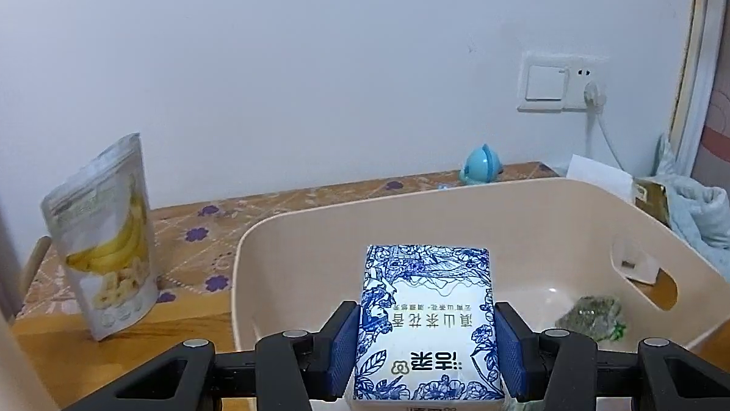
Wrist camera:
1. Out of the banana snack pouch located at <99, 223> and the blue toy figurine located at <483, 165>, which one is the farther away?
the blue toy figurine
